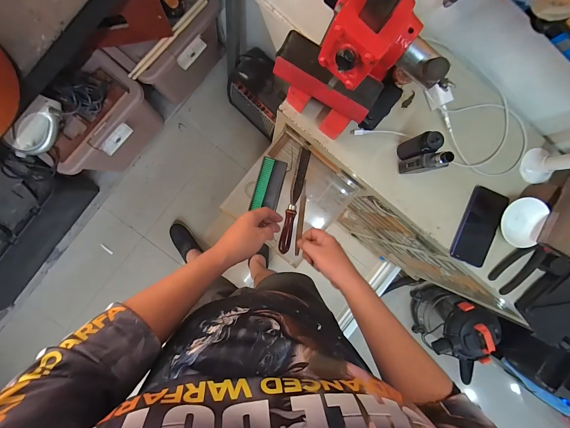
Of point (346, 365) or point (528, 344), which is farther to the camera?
point (528, 344)

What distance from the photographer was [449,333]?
1.242 m

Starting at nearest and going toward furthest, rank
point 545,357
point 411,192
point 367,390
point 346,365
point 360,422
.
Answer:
point 360,422, point 367,390, point 346,365, point 411,192, point 545,357

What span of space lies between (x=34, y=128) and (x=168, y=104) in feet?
1.923

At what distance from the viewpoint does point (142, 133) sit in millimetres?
1303

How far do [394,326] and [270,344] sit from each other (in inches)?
9.68

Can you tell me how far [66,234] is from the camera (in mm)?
1295

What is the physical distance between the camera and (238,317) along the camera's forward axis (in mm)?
357

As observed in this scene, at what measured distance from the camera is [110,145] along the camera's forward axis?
101.4cm

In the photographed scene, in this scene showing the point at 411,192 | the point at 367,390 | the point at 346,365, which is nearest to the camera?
the point at 367,390

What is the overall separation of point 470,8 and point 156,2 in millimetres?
902

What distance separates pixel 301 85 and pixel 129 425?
492 mm

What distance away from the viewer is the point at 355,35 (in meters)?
0.260

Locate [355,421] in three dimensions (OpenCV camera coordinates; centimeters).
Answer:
(5.7, 16.6, 20.8)

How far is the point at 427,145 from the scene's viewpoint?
0.459 meters

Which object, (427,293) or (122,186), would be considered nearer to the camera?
(122,186)

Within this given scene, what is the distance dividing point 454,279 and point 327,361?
65.3 cm

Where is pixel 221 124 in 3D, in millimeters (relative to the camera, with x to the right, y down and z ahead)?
(-329, -465, 1351)

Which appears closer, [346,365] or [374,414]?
[374,414]

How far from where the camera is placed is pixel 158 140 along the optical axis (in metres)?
1.352

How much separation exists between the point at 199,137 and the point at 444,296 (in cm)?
161.7

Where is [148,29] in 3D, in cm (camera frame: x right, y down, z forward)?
(-47.9, -64.7, 90.9)

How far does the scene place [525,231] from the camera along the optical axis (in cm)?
55.6
